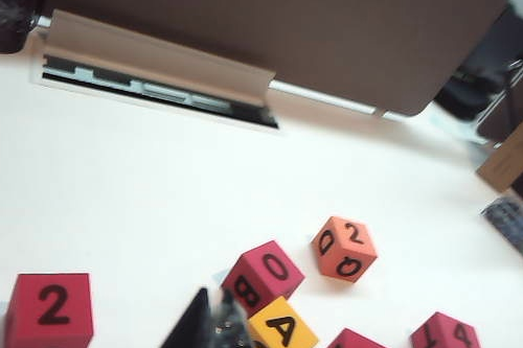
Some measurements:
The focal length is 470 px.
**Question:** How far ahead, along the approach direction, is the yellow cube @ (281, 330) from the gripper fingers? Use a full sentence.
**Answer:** Along the gripper's pointing direction, the yellow cube @ (281, 330) lies ahead of the fingertips by 20.5 centimeters.

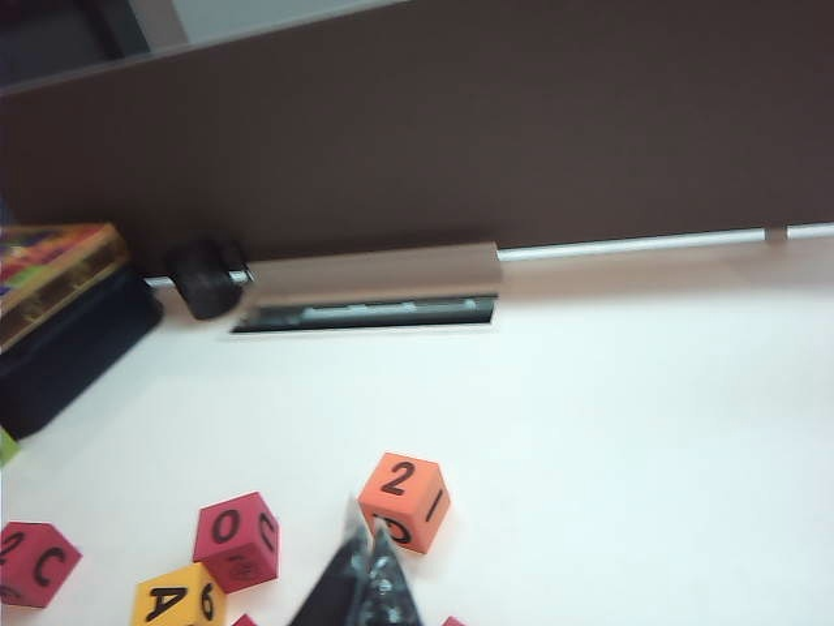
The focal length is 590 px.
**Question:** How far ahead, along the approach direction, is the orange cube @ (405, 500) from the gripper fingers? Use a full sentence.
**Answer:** Along the gripper's pointing direction, the orange cube @ (405, 500) lies ahead of the fingertips by 24.9 centimeters.

